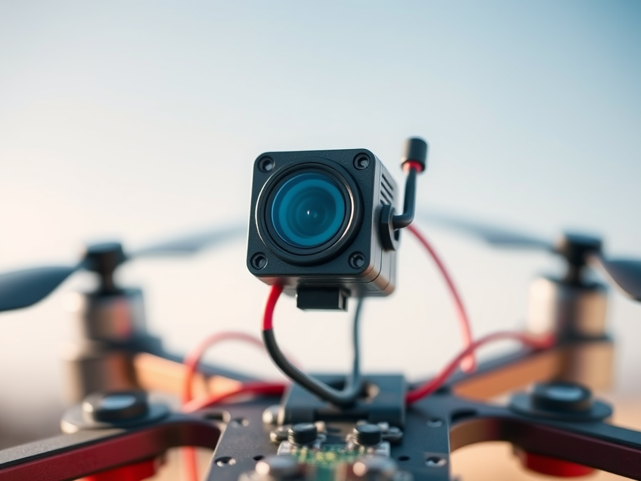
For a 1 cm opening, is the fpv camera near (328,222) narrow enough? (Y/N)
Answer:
N
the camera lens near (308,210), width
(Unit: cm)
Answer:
approximately 1.2 cm
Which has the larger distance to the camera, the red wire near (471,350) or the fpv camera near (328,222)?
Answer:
the red wire
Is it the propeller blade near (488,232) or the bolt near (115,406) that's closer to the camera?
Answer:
the bolt
